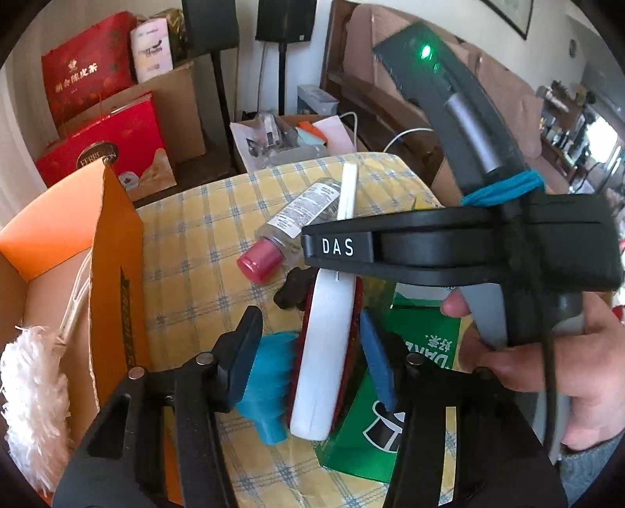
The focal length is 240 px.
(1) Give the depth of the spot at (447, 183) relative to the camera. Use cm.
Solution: Approx. 28.1 cm.
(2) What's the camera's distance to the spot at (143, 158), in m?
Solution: Approx. 0.419 m.
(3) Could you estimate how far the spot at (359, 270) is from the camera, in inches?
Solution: Approx. 3.2 in.
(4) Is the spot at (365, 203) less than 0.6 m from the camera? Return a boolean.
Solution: True
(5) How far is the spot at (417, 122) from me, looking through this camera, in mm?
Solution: Approx. 483 mm.
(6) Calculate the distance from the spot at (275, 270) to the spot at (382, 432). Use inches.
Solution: Approx. 5.5 in.
